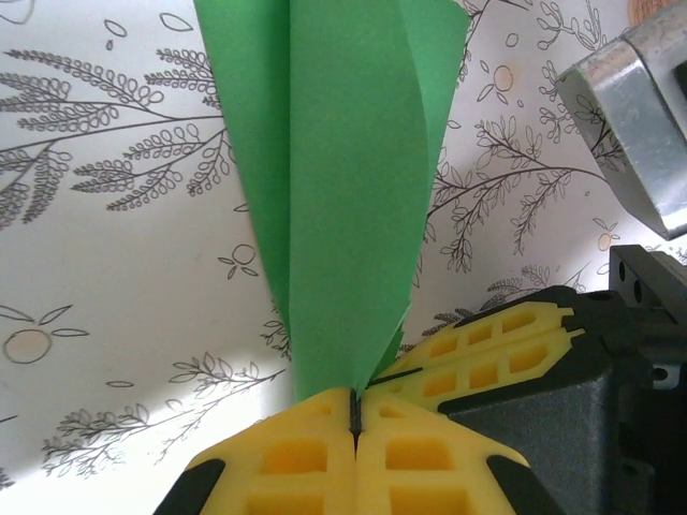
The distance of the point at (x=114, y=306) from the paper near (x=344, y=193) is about 2.4 inches.
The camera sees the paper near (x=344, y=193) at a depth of 3.9 inches.
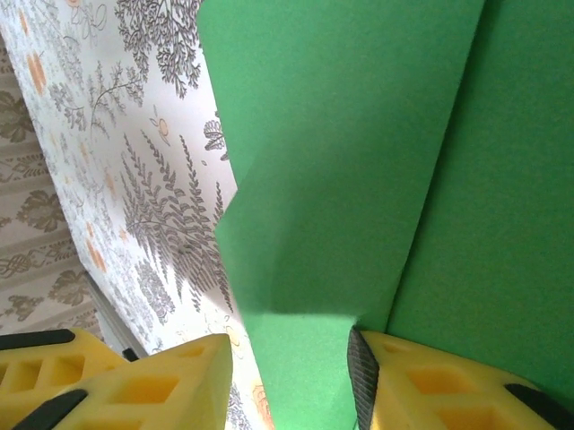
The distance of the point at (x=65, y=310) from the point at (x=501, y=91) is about 27.9 inches.
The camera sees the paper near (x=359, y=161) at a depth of 2.9 inches.
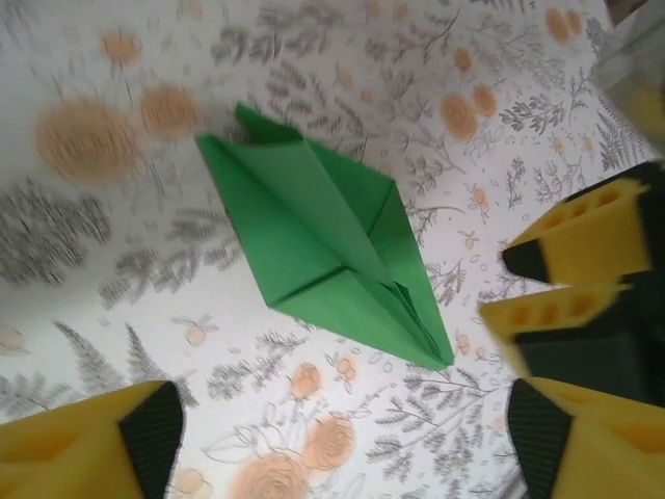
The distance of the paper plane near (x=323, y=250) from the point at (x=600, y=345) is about 6.1 inches.
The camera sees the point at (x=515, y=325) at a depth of 5.8 inches.
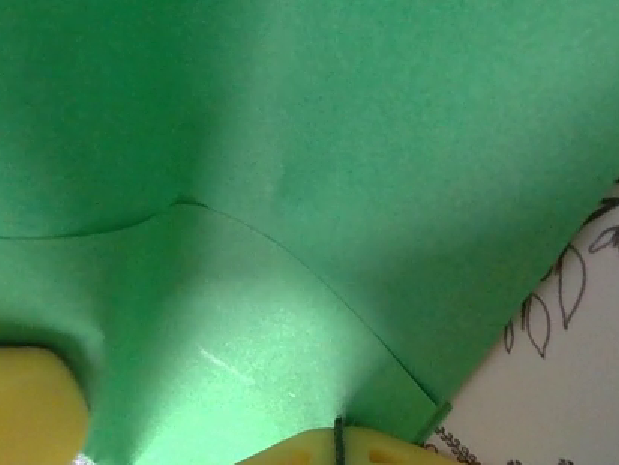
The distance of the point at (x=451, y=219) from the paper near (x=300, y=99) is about 0.9 inches.
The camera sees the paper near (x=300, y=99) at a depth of 2.8 inches.
